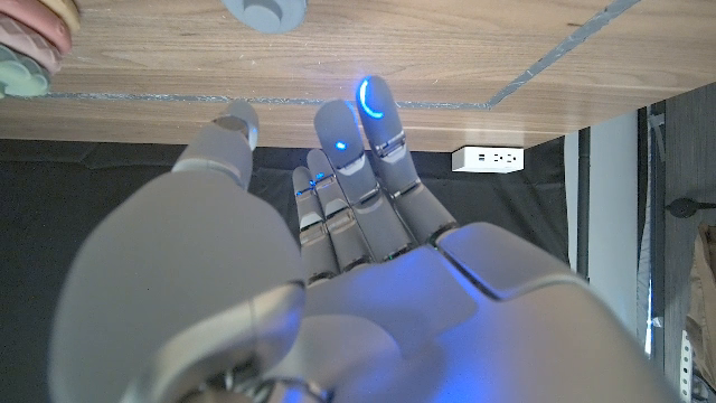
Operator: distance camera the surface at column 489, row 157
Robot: 57.8 cm
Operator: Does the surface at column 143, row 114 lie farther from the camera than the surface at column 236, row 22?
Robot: yes
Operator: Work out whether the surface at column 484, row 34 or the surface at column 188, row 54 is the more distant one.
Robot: the surface at column 188, row 54
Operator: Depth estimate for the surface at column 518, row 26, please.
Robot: 21.7 cm
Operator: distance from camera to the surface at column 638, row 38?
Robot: 22.9 cm
